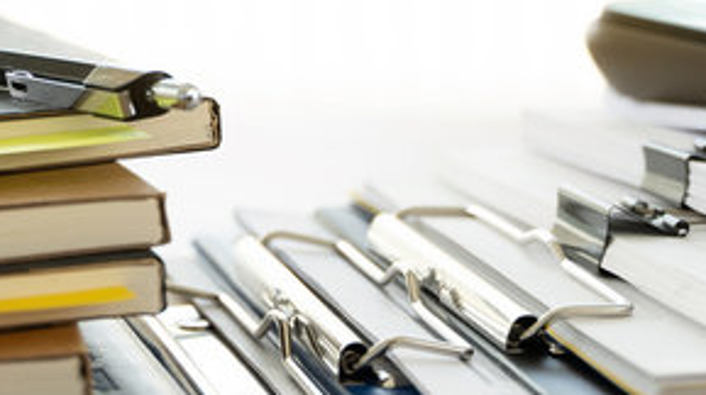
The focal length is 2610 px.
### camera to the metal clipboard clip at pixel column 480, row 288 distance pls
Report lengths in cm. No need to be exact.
77 centimetres

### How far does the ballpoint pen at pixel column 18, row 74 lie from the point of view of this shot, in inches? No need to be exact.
28 inches

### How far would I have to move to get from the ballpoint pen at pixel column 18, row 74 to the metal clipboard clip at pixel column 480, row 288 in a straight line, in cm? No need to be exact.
15 centimetres

